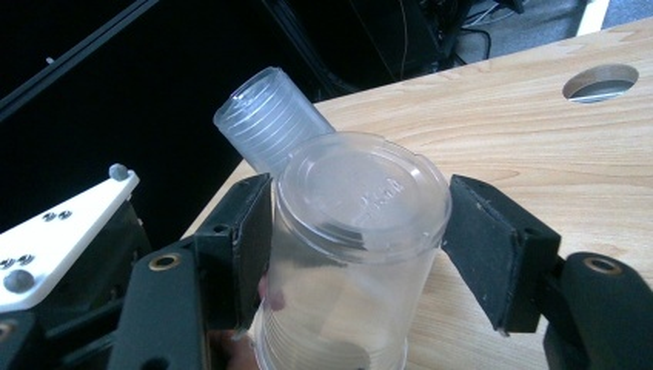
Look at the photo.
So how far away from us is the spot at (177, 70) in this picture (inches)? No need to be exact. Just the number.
46
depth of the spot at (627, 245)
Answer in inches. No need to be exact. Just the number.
8
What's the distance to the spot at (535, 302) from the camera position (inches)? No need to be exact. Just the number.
3
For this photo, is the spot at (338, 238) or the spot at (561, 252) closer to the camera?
spot at (338, 238)
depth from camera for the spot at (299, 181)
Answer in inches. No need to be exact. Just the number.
4
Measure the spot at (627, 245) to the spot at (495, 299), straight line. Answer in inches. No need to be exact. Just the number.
7
